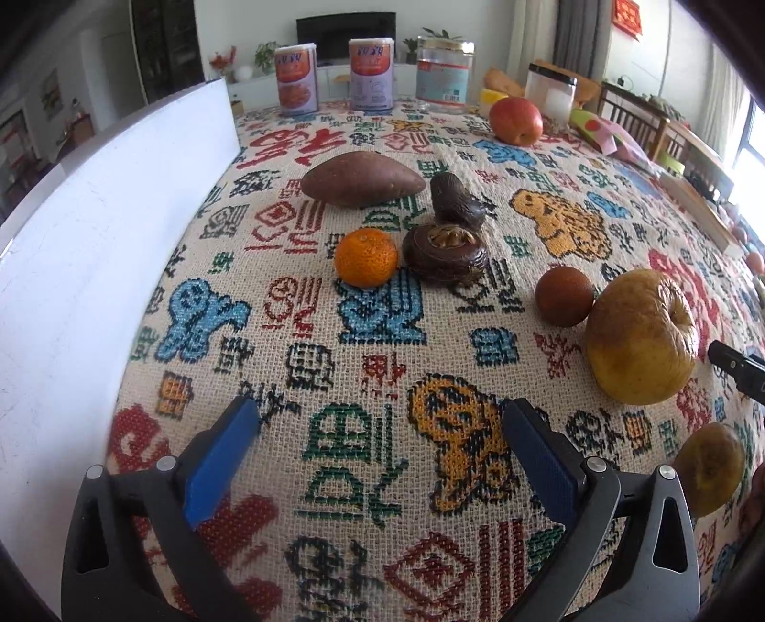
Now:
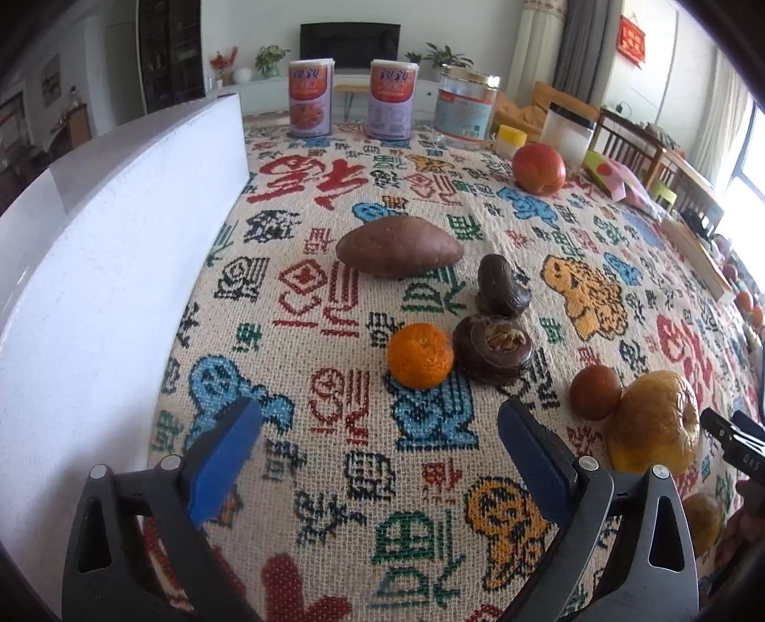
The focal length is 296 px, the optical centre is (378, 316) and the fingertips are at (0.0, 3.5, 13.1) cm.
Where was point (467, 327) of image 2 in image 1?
[413, 231]
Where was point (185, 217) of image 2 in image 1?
[177, 175]
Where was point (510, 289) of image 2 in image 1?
[458, 197]
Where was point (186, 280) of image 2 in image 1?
[175, 229]
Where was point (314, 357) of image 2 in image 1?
[275, 270]
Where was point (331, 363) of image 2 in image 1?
[288, 273]
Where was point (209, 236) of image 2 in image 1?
[200, 194]
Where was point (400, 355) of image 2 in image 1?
[341, 252]
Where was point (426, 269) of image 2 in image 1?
[385, 196]
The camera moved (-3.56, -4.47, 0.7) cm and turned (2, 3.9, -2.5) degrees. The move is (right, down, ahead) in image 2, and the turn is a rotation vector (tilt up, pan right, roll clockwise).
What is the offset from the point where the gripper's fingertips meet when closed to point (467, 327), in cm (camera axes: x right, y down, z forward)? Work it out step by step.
In image 1: (413, 231)
Lens distortion: small
Without the rotation = (413, 231) rotated by (-2, -3.9, 2.5) degrees = (396, 244)
Disparity in y = 244 - 327 = -83 px
Pixels from centre = 244 - 316 = -72 px
Depth = (focal length · move down - pixels from centre · move ahead) / disparity = (296 · (-4.47) - (-72) · 0.7) / (-83) = (-1323.12 - (-50.4)) / (-83) = -1272.72 / (-83) = 15.3 cm
Right of the camera ≈ 4.8 cm
Down from the camera ≈ 0.5 cm
Offset = (right, down, depth) - fingertips = (4.8, 0.5, 15.3) - (0.0, 3.5, 13.1) = (4.8, -3.0, 2.2) cm
Between the fingers? no
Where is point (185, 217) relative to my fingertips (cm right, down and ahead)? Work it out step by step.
In image 1: (177, 175)
Lens distortion: too large to triangulate
Depth by eye ≈ 15.2 cm
Right of the camera ≈ -12.3 cm
Down from the camera ≈ -6.3 cm
Offset = (right, down, depth) - fingertips = (-12.3, -6.3, 15.2) - (0.0, 3.5, 13.1) = (-12.3, -9.8, 2.1) cm
Between the fingers? no
